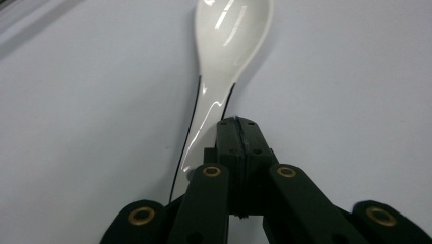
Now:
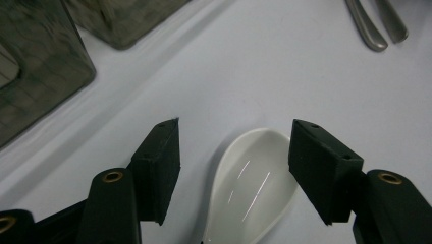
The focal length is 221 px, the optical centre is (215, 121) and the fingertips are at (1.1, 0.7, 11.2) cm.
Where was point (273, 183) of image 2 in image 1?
[252, 15]
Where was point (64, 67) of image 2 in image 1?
out of view
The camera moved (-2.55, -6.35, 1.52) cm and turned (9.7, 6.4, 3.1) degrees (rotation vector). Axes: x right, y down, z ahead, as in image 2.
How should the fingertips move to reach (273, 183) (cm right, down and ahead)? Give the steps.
Match in image 1: (252, 15)
Lens distortion: small
With the camera's turn undone = (252, 15) rotated by (-9.7, -6.4, -3.1) degrees = (221, 58)
Shift in y = 58 − 183 = -125 px
Pixels from centre = 58 − 121 = -63 px
Depth = (focal length × move down − pixels from centre × move ahead) / shift = (221 × (-6.35) − (-63) × 1.52) / (-125) = (-1403.35 − (-95.76)) / (-125) = -1307.59 / (-125) = 10.5 cm
Right of the camera = (x − centre x) × depth / focal length = (273 − 215) × 10.5 / 221 = 2.8 cm
Down from the camera = (y − centre y) × depth / focal length = (183 − 121) × 10.5 / 221 = 2.9 cm
From the fingertips = (right, down, depth) − fingertips = (2.8, 2.9, 10.5) − (1.1, 0.7, 11.2) = (1.7, 2.2, -0.7) cm
If I closed now, would that point be between the fingertips? no
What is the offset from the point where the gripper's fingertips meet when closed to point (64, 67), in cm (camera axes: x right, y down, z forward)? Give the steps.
Match in image 1: out of view, so can't triangulate
Depth ≈ 12.6 cm
Right of the camera = (x − centre x) × depth / focal length = (64 − 215) × 12.6 / 221 = -8.6 cm
Down from the camera = (y − centre y) × depth / focal length = (67 − 121) × 12.6 / 221 = -3.1 cm
From the fingertips = (right, down, depth) − fingertips = (-8.6, -3.1, 12.6) − (1.1, 0.7, 11.2) = (-9.7, -3.8, 1.4) cm
If I closed now, would that point be between the fingertips? no
